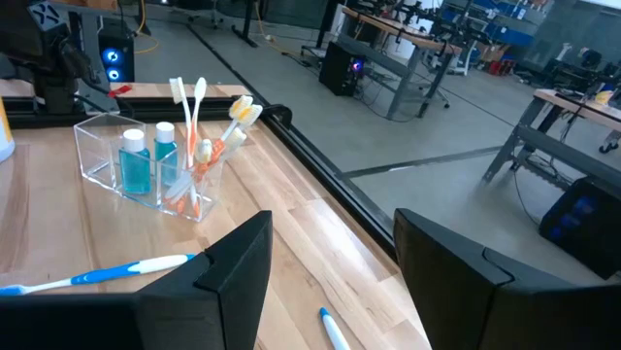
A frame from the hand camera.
I need to center on the white-blue toothbrush. Shift left or right? Return JSON.
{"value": "left"}

Checking: how far is the white-blue toothbrush from my camera right now, in centimeters? Return JSON.
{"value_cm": 34.0}

how far is the white-blue toothbrush off the gripper line vertically in the hand cam
Answer in centimeters. Return JSON. Positive means up.
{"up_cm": -16.0}

